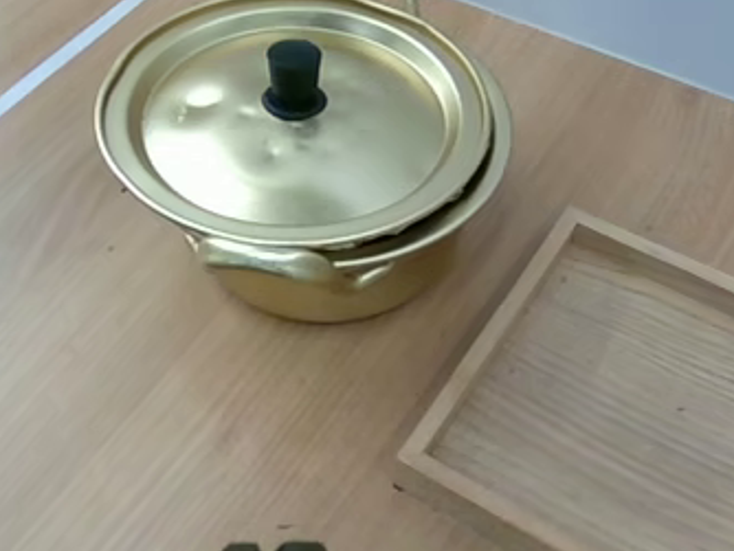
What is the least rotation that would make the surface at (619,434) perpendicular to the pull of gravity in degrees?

0

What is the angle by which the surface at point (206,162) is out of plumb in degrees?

85

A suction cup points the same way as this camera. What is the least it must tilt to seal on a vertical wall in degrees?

52

